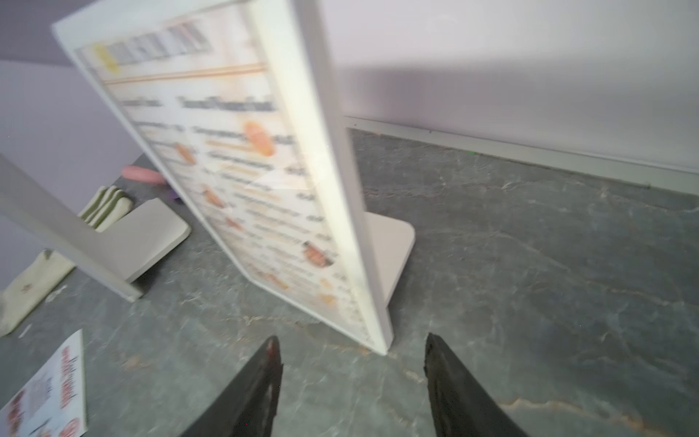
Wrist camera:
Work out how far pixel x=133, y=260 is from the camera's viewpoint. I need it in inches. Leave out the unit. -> 13.1
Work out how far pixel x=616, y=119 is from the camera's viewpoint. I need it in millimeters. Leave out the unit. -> 187
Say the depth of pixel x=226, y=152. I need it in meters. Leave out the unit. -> 0.118
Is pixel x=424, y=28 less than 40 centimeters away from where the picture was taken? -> yep
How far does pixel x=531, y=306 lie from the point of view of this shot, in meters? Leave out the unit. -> 0.178
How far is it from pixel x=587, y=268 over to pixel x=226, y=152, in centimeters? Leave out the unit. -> 24.9
